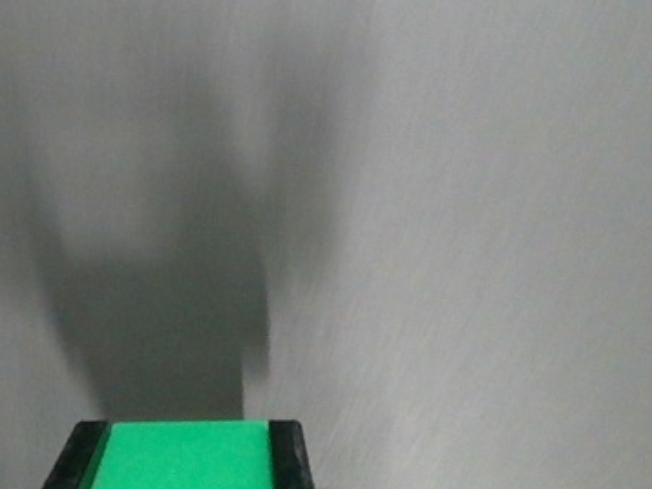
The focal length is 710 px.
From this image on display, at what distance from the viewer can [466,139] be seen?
0.168 m

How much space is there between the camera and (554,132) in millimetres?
170

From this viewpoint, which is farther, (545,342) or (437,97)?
(545,342)

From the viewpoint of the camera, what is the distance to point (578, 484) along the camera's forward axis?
0.202 metres

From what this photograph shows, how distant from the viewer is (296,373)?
7.18 inches

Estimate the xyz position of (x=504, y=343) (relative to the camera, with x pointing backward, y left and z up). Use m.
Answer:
(-0.186, -0.044, -0.025)

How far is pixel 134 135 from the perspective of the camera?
0.159 meters

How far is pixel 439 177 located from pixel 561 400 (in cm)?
6.9

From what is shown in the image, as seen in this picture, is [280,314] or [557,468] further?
[557,468]

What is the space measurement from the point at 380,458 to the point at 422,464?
0.011 metres

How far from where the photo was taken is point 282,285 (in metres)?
0.175

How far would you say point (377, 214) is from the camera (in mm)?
171

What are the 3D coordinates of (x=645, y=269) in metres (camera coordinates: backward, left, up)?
(-0.183, -0.077, -0.006)

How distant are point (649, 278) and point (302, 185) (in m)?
0.089

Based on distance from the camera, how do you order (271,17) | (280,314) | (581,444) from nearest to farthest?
1. (271,17)
2. (280,314)
3. (581,444)

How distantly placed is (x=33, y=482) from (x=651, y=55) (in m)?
0.186

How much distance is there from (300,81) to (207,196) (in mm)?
34

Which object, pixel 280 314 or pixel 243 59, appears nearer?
pixel 243 59

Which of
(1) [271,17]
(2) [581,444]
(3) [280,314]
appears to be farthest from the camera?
(2) [581,444]

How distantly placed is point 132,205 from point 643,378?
137 millimetres

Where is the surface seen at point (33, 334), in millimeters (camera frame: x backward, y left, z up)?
(-171, 74, -23)

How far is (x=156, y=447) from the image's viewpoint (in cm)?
14.4

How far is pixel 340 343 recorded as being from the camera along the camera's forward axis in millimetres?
181
